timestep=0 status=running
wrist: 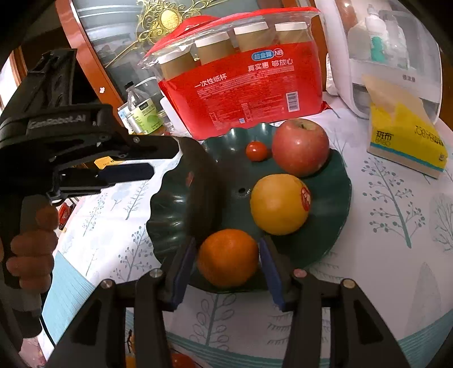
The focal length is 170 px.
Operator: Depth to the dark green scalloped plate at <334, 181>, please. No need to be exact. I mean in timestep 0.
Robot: 15 cm.
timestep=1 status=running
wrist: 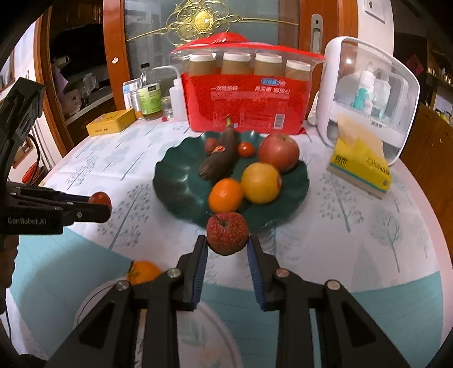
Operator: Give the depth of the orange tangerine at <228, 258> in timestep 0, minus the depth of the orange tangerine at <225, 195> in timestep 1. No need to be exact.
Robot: -10 cm.
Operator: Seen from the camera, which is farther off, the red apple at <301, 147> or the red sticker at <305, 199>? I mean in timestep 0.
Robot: The red apple.
